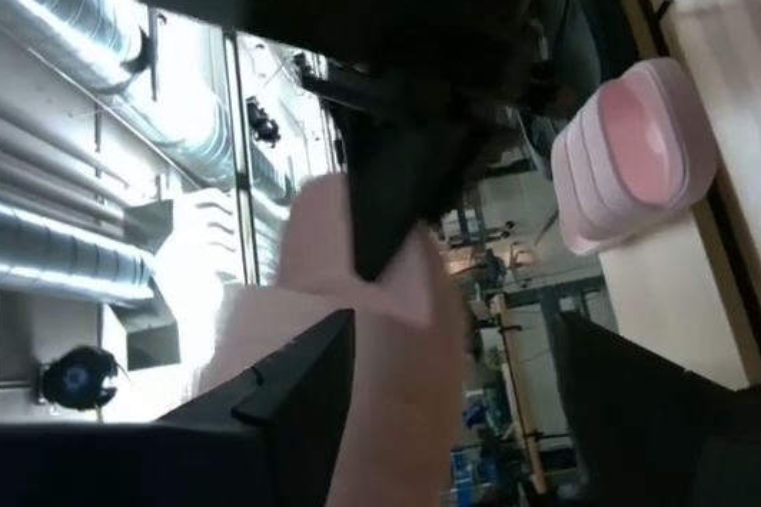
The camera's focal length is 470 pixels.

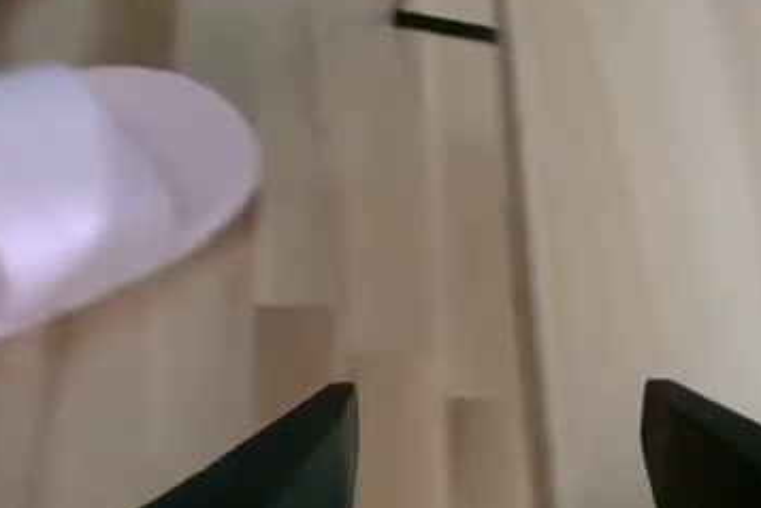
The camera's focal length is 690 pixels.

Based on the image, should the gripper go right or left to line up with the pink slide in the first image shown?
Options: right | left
right
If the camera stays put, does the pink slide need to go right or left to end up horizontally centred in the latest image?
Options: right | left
right
